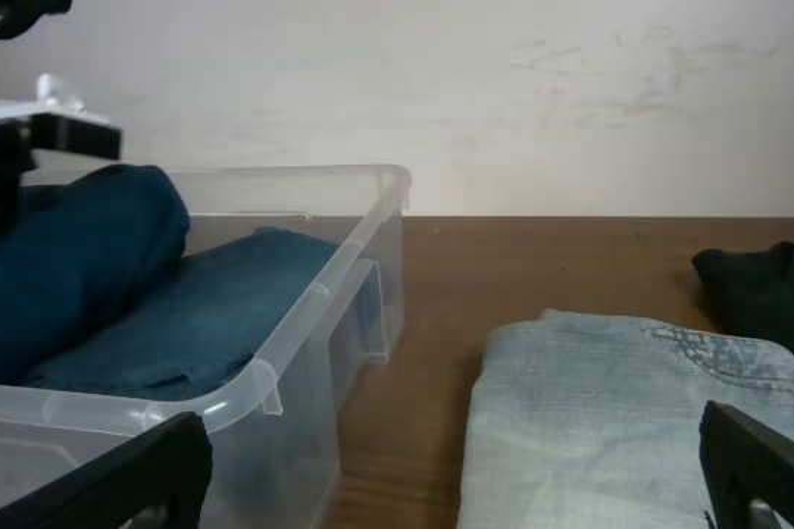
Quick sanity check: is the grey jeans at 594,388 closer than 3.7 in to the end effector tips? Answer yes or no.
No.
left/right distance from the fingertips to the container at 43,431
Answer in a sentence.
The side-to-side move that centers the gripper on the container at 43,431 is 16.4 cm to the left.
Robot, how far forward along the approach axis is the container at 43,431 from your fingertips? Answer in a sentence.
Along the tool axis, the container at 43,431 sits beyond the tool tip by 7.7 cm.
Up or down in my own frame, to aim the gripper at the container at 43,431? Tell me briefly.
You'd move down.
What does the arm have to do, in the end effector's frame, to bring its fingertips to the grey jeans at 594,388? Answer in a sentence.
Shift 9.0 cm to the right, 10.7 cm down and 14.6 cm forward.
